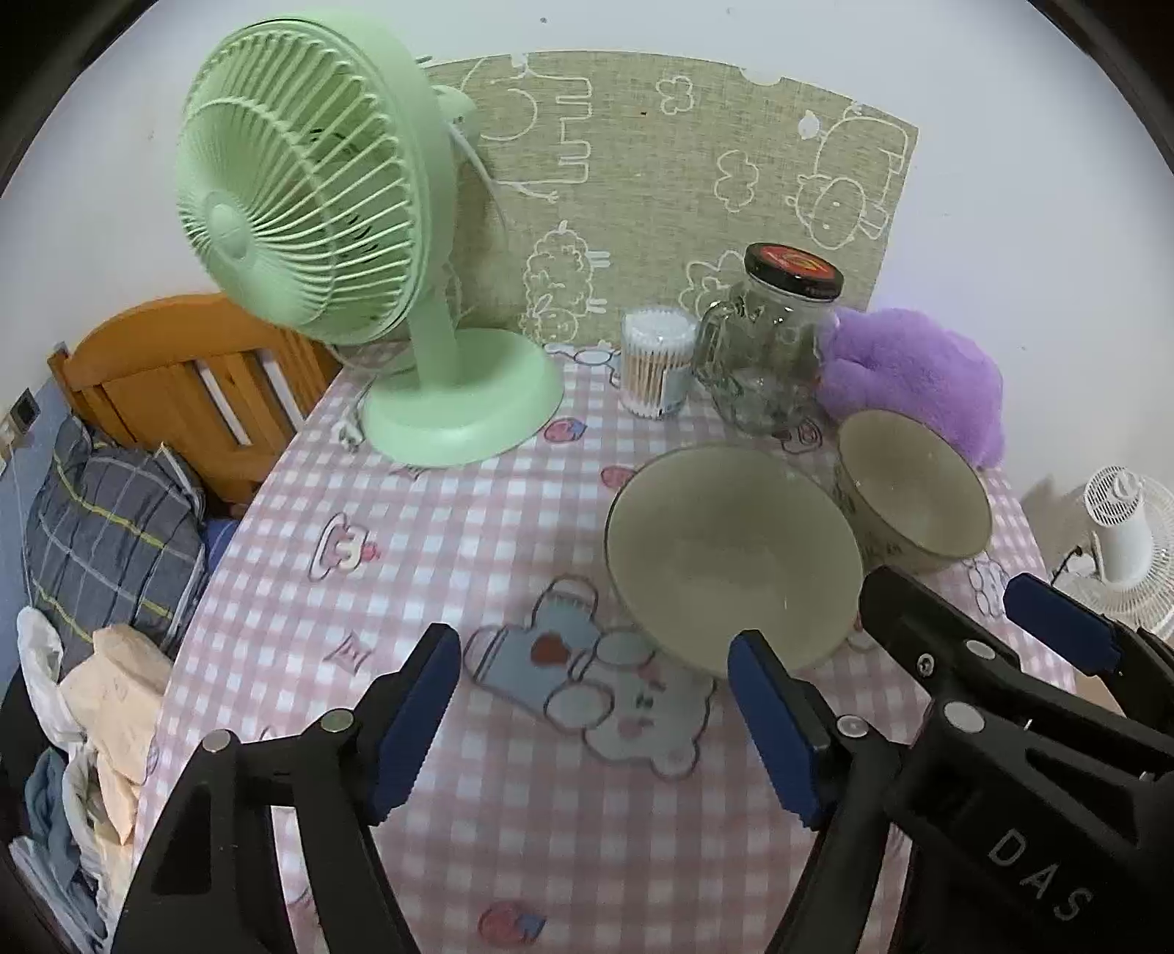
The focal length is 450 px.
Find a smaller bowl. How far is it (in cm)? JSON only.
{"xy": [914, 492], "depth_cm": 26.2}
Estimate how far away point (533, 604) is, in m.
0.251
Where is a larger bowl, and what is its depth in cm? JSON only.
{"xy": [734, 558], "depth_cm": 23.9}
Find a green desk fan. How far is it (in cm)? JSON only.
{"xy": [323, 243], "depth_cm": 14.2}
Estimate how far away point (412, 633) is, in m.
0.237
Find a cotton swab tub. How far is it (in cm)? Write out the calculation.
Position in the image: (657, 360)
Endpoints: (620, 361), (691, 365)
Span in pixels = sqrt((691 - 620)^2 + (365 - 361)^2) = 71 px
True span: about 5.3 cm
Depth = focal length * true span / span in pixels = 450 * 5.3 / 71 = 33.6 cm
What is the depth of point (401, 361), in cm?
36.2
